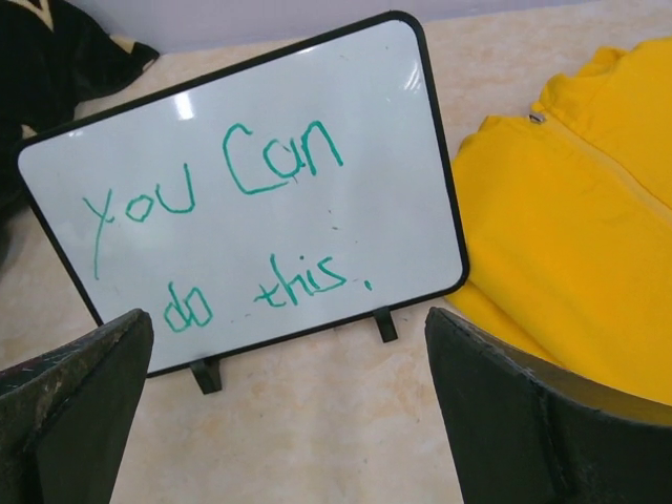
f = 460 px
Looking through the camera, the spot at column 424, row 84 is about 309 mm away.
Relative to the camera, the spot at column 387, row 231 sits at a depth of 346 mm.
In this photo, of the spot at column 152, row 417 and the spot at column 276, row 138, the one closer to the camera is the spot at column 276, row 138.
